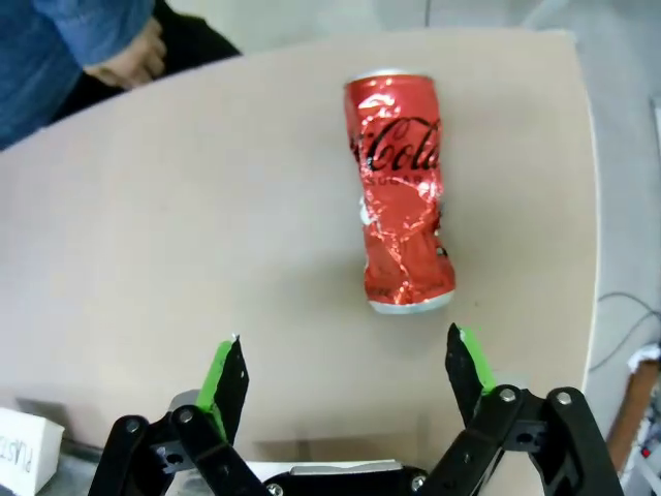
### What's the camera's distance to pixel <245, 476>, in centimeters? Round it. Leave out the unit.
8

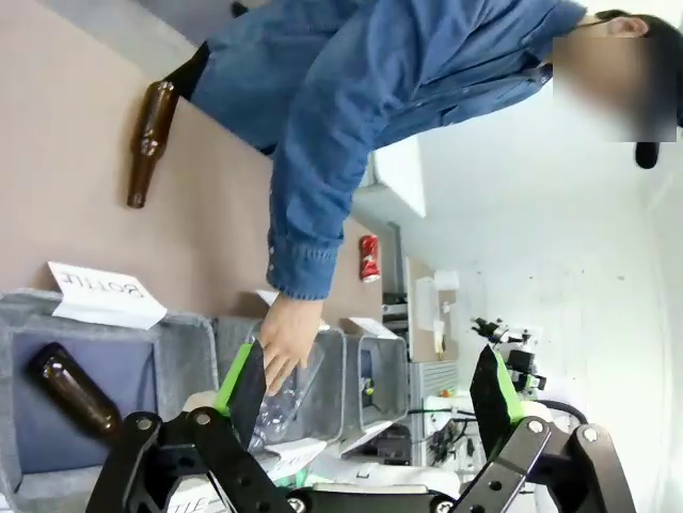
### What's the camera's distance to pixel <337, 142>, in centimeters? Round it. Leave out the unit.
45

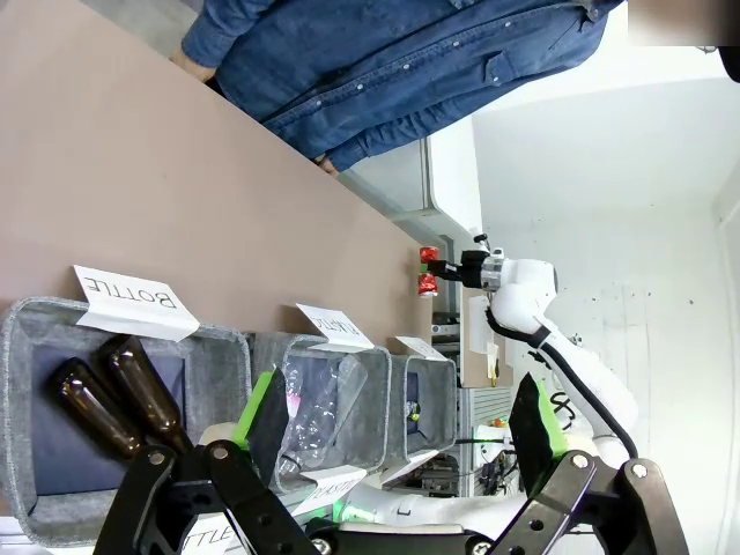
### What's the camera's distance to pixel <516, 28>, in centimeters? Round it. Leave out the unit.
51

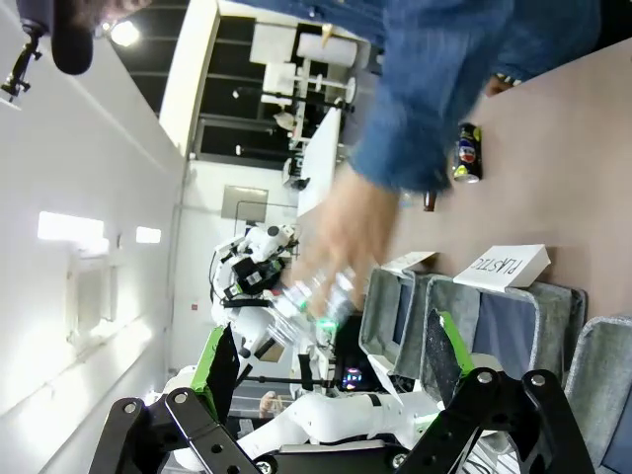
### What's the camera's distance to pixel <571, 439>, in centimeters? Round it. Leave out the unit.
7

